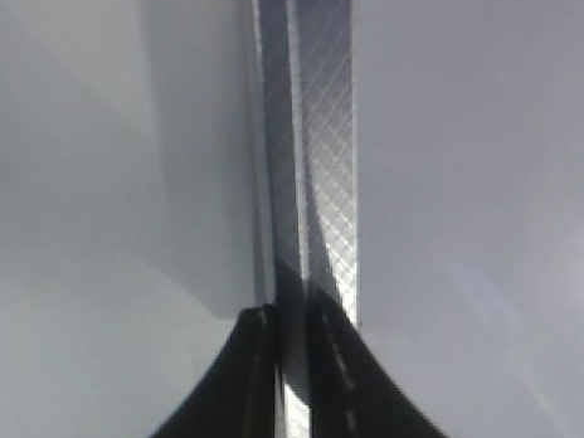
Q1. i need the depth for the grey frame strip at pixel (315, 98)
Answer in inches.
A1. around 4.3 inches

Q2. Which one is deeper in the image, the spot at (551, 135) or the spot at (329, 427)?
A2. the spot at (551, 135)

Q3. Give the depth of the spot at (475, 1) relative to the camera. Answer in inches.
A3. around 4.2 inches

